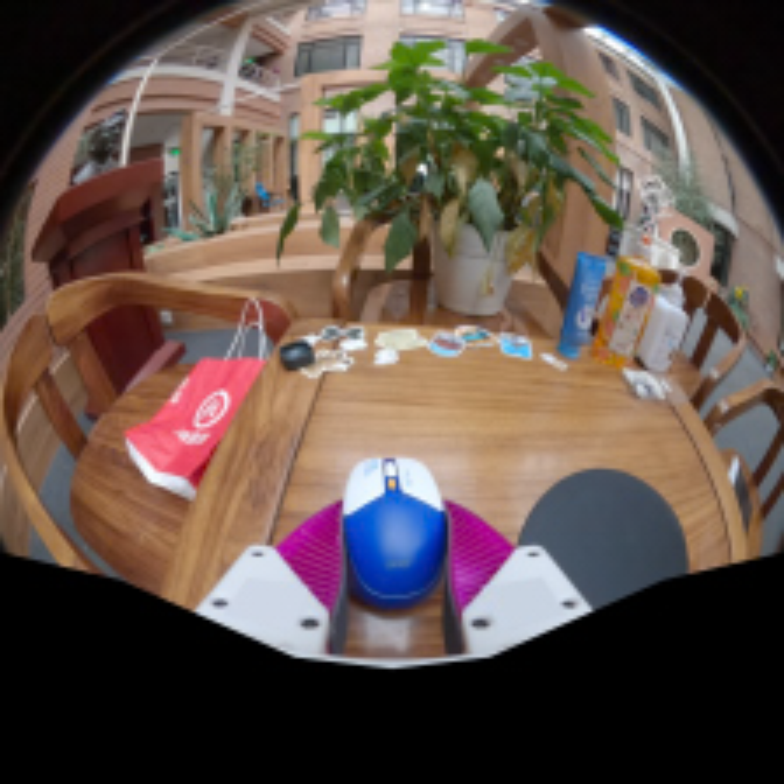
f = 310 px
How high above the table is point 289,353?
0.7 inches
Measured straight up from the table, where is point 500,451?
0.0 inches
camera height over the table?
8.3 inches
